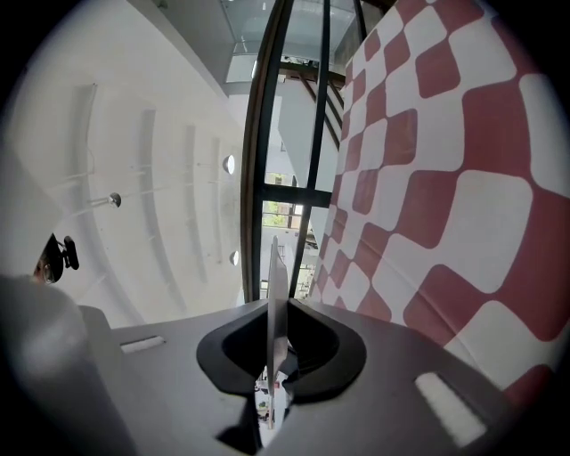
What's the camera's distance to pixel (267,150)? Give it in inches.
approximately 15.8 inches
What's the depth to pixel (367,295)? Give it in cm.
approximately 19.2 centimetres
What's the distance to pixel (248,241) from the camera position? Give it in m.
approximately 0.494 metres
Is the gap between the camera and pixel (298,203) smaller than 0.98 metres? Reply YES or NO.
YES
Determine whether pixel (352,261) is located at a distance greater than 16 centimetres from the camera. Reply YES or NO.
YES
